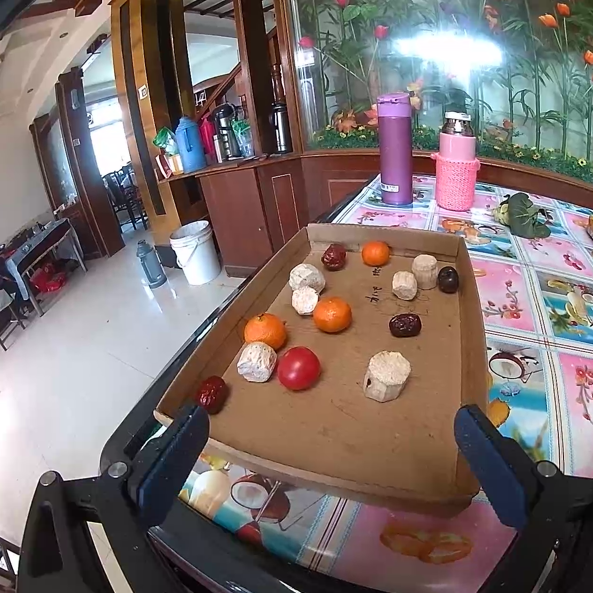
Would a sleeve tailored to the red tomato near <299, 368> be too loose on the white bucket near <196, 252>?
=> no
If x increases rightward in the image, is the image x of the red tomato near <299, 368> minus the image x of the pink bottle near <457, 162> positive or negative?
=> negative
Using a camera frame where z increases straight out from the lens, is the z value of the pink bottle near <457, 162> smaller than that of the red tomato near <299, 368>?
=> no
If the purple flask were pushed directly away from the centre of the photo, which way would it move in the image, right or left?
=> right
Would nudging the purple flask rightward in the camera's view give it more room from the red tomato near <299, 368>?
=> yes
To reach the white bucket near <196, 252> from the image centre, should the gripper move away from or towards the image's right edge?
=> away from
